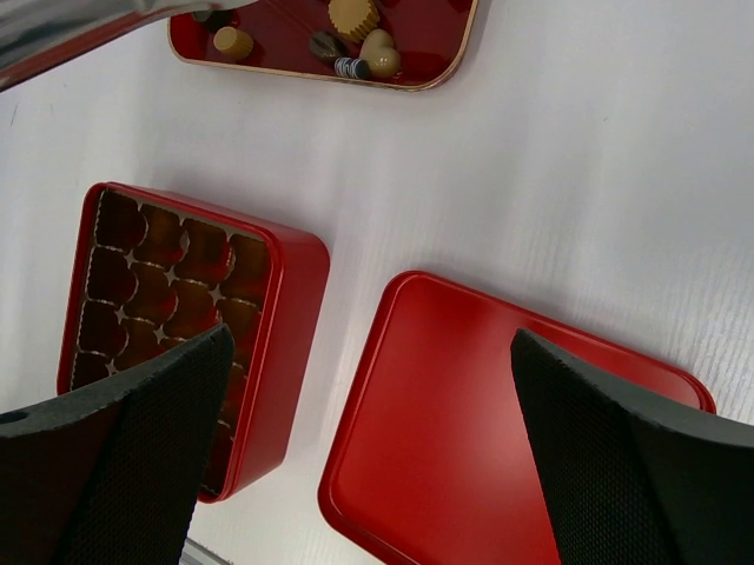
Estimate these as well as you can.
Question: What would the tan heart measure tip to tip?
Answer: 1 inch

